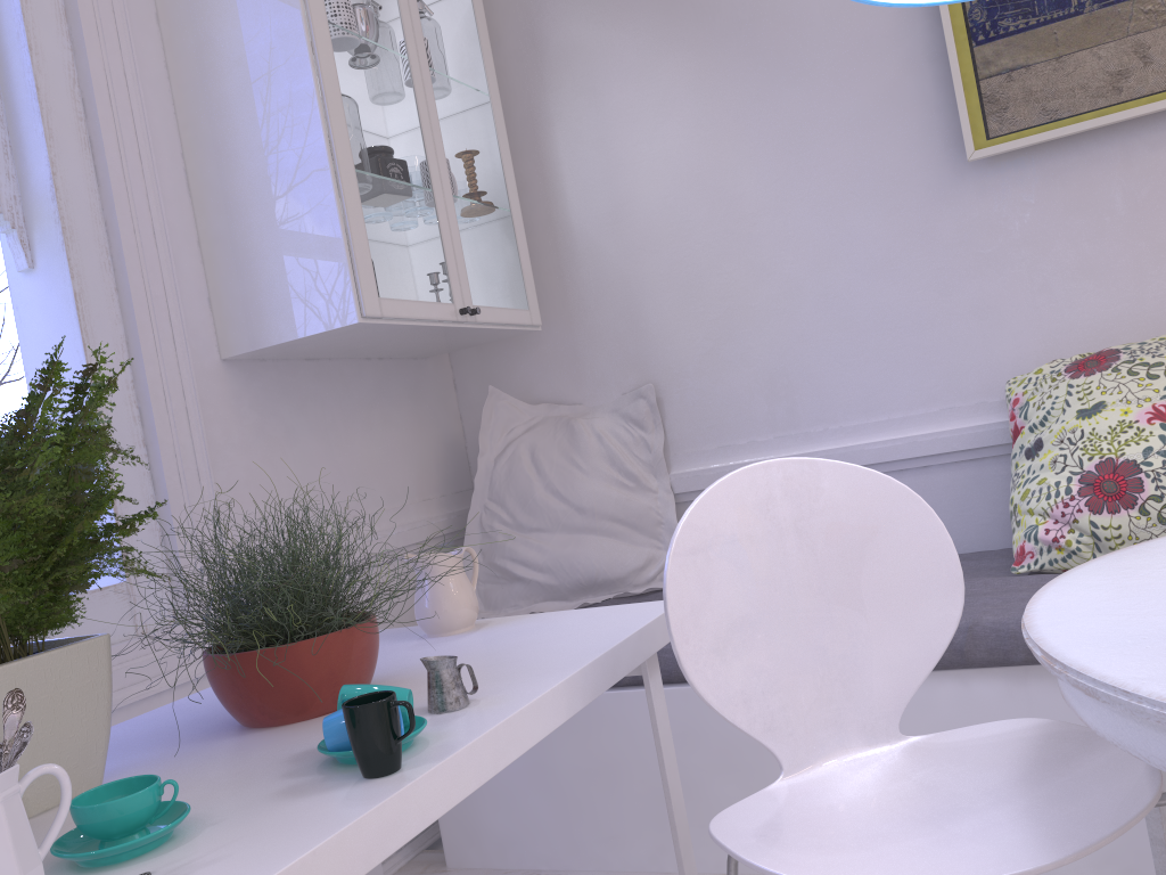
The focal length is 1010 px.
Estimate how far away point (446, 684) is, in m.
1.235
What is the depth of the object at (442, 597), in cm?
183.1
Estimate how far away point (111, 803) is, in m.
0.916
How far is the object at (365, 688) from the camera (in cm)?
114.0
